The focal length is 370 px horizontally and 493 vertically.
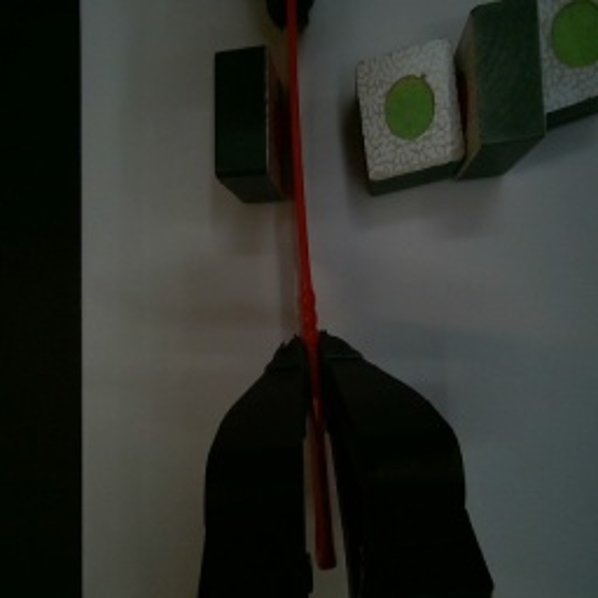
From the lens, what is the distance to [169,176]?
0.169 meters

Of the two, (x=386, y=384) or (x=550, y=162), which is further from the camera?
(x=550, y=162)

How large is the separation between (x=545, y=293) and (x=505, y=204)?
0.104 feet

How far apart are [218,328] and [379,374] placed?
0.293 feet

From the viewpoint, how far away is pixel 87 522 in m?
0.174

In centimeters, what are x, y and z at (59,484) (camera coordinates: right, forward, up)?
(-11.8, 17.6, -6.7)

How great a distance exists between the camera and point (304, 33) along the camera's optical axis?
162 millimetres

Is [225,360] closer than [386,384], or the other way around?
[386,384]

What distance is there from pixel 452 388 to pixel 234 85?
0.125 meters

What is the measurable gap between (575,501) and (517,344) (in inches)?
2.07

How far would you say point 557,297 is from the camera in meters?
0.148

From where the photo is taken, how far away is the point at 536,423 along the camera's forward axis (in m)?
0.150

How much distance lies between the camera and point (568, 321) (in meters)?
0.148

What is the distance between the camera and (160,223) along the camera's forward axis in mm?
170

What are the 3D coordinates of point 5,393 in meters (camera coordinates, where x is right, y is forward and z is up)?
(-0.146, 0.179, -0.035)

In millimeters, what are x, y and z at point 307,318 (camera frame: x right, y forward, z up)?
(2, 129, -5)

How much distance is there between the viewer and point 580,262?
147mm

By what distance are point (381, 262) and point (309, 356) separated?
0.182 ft

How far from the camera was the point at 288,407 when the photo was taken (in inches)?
3.43

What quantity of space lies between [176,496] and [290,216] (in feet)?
0.361

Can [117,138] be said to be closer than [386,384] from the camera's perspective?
No
